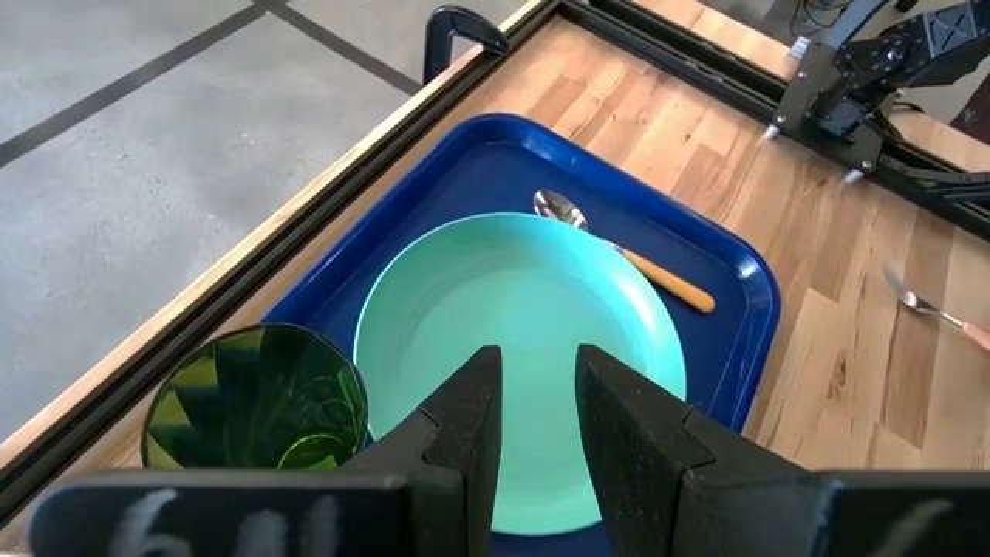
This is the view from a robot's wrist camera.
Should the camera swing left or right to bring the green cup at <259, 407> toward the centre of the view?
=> Left.
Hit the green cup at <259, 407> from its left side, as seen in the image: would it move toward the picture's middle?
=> Yes.
